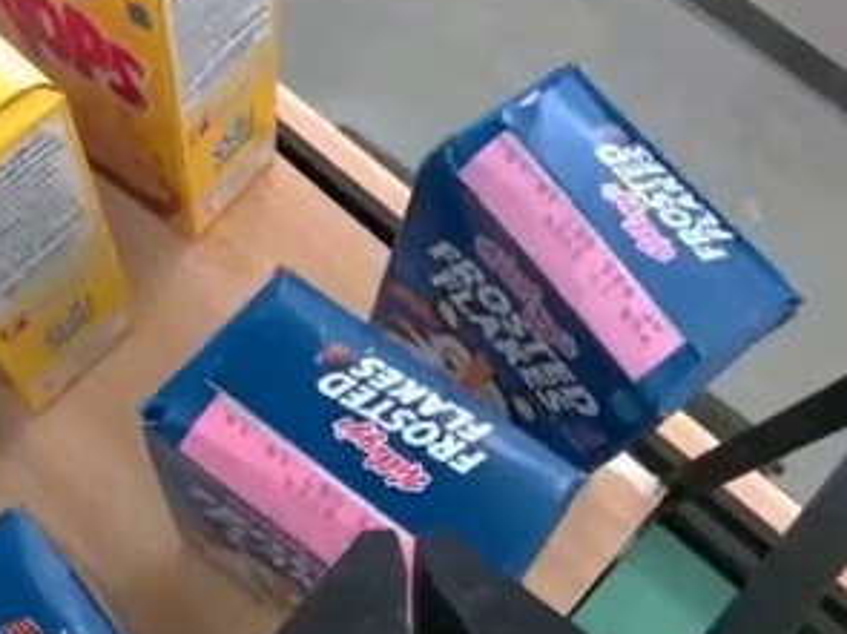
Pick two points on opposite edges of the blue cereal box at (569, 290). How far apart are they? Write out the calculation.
True size ~ 6.8 cm
Edges: (436, 153), (680, 404)
Size in pixels = sqrt((680 - 436)**2 + (404 - 153)**2) = 350 px
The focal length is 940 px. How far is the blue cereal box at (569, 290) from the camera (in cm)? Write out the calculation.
Distance = focal length * true size / size in pixels = 940 * 6.8 / 350 = 18.3 cm
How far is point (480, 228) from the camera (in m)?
0.188
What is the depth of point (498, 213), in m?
0.182
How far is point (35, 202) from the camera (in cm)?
20.5
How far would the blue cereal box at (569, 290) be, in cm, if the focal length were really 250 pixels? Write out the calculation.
Distance = focal length * true size / size in pixels = 250 * 6.8 / 350 = 4.9 cm
